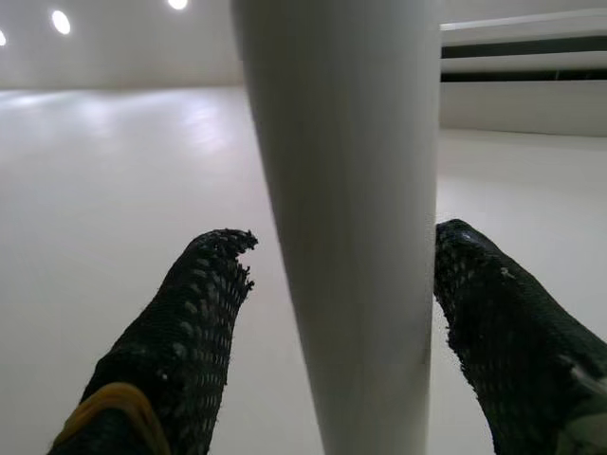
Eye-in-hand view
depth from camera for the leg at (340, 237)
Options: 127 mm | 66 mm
66 mm
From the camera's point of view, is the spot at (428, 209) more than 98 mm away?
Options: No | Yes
No
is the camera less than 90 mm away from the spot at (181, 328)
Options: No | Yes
Yes
